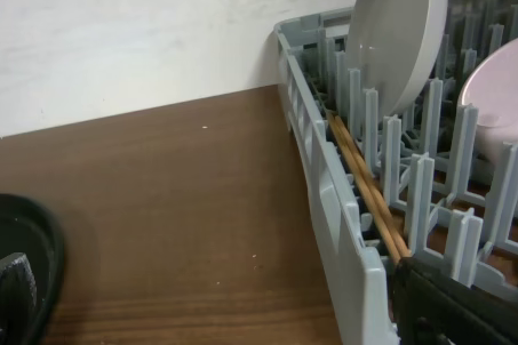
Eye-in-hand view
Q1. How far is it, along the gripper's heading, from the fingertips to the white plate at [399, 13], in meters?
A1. ~0.325 m

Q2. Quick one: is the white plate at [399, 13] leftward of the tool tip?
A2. no

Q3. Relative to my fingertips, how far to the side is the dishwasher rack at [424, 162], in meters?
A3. right 0.134 m

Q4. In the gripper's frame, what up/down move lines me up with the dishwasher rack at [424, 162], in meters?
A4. down 0.038 m

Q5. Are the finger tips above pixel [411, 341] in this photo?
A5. yes

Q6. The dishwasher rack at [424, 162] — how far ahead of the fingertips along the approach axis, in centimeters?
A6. ~13.1 cm

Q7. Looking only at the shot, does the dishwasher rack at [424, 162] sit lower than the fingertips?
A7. no

